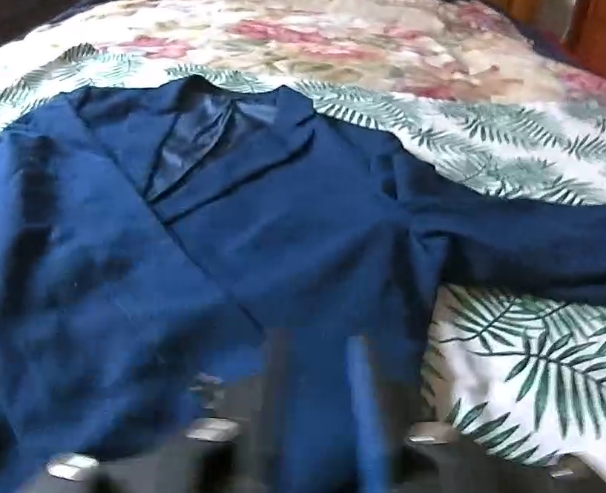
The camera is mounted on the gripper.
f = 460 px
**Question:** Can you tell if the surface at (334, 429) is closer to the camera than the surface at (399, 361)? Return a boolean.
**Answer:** true

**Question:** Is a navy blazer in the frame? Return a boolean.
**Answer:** true

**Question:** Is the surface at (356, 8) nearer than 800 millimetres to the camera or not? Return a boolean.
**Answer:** false

